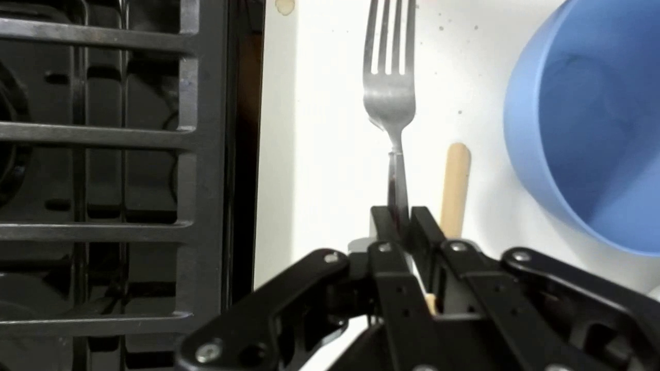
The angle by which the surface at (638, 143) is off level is 6°.
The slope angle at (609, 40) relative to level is 34°.
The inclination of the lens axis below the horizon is 81°.
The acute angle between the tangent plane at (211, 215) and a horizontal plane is 1°.
